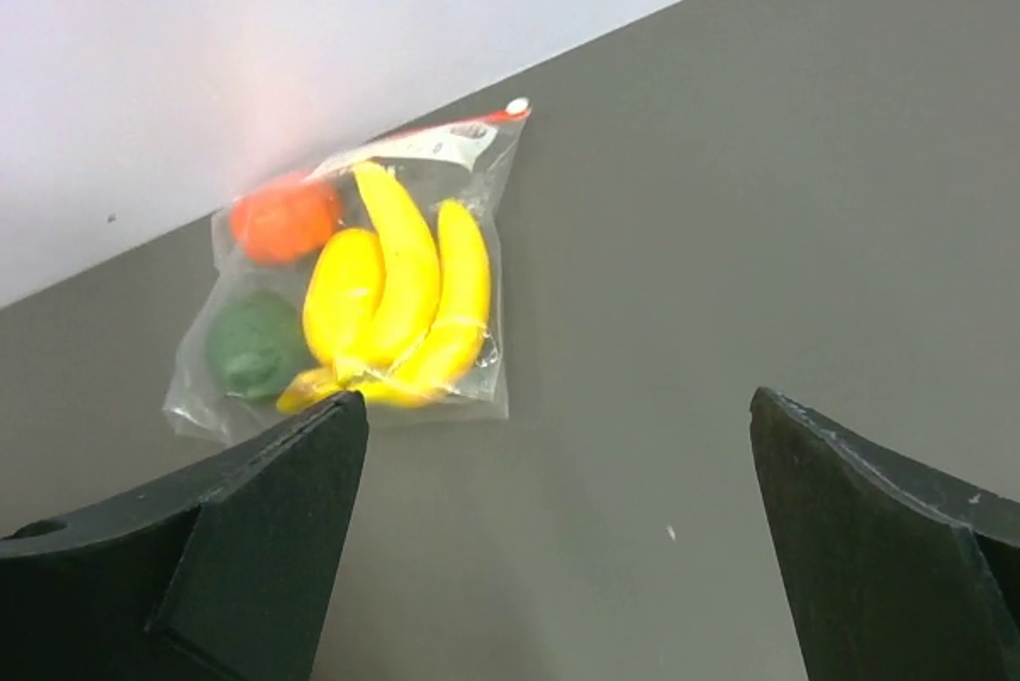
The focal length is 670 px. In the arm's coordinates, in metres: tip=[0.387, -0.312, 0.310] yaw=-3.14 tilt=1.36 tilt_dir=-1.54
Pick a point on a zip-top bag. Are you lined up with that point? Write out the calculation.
Zip-top bag: at (348, 311)
Going straight down, the gripper lands at: (623, 571)
Gap right in the picture ≈ -0.172 m
Gap up in the picture ≈ 0.155 m
Picture right, in the arm's axes = (cos(yaw), sin(yaw)) = (cos(-3.14), sin(-3.14)) = (-1.000, -0.002)
Picture up, in the arm's axes = (-sin(yaw), cos(yaw)) = (0.002, -1.000)
Move = gap right × picture right + gap up × picture up = -0.172 × (-1.000, -0.002) + 0.155 × (0.002, -1.000) = (0.172, -0.155) m
Goal = tip + move = (0.387, -0.312) + (0.172, -0.155) = (0.559, -0.467) m
Distance to move = √(0.172² + (-0.155)²) = 0.232 m
Lined up (within 0.02 m)? 0.232 ≥ 0.02, so no
